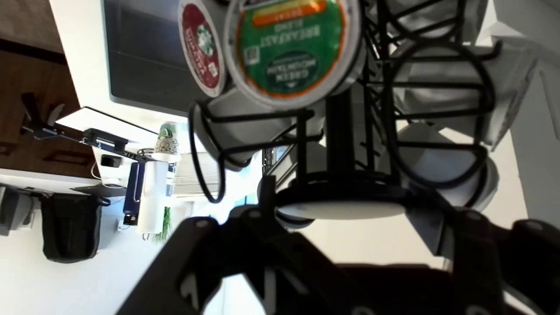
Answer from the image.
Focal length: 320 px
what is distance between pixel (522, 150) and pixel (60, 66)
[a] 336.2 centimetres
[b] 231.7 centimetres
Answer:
b
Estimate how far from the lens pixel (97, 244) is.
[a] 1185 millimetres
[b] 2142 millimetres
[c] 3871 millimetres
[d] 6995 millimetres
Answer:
b
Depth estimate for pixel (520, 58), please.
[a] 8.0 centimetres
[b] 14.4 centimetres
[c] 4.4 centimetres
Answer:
b
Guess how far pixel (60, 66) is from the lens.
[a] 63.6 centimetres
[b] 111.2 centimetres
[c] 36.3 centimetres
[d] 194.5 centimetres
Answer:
d
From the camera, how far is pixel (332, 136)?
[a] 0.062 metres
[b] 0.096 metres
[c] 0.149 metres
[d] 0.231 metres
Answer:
c
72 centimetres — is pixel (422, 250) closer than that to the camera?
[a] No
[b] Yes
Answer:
b
